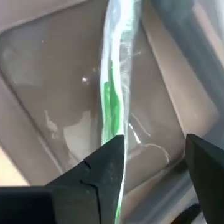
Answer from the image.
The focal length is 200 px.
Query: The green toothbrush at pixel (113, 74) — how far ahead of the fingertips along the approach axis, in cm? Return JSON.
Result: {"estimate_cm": 6.6}
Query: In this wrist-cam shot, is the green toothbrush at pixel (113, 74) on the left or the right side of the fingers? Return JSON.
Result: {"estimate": "left"}
